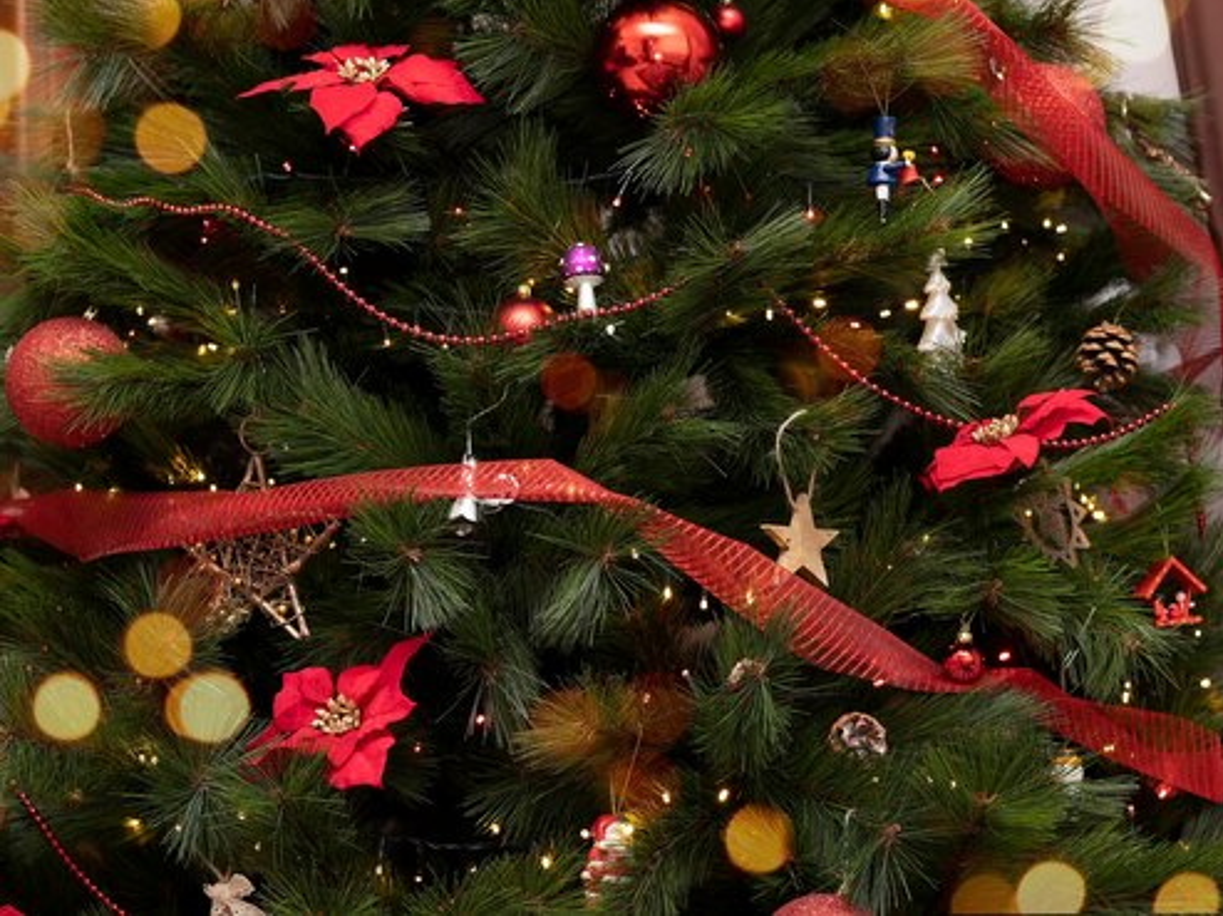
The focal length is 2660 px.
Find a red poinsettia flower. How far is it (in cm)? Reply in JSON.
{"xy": [373, 88], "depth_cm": 175.9}
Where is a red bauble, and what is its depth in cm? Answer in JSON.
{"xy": [653, 50], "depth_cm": 176.3}
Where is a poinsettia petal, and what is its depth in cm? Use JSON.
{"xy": [432, 80], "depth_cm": 176.7}
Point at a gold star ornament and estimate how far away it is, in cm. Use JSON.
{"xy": [802, 542], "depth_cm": 177.4}
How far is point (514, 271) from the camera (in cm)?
177.5
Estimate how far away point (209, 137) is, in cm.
184.2
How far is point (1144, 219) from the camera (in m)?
1.935
